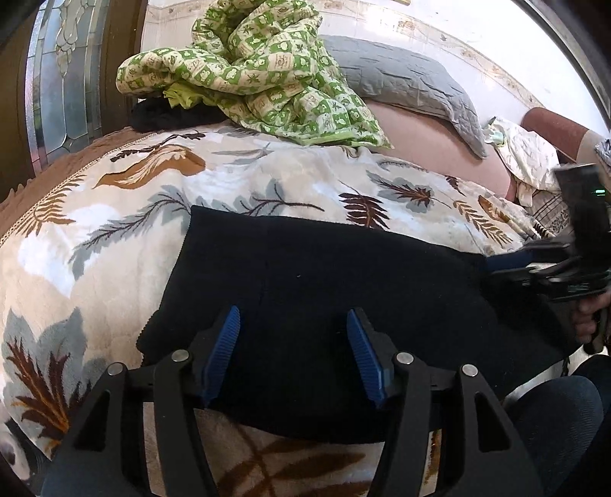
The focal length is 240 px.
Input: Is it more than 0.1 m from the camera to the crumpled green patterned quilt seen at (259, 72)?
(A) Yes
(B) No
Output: (A)
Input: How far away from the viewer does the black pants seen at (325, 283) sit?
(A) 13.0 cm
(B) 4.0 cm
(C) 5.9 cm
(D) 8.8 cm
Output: (A)
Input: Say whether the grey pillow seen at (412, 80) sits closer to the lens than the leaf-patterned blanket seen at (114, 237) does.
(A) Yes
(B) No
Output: (B)
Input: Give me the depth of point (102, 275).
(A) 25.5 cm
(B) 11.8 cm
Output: (B)
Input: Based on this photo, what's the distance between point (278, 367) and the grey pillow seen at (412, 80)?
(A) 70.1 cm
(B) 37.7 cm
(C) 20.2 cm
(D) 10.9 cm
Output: (A)
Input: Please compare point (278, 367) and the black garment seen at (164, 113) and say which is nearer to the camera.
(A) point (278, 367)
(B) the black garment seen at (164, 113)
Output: (A)
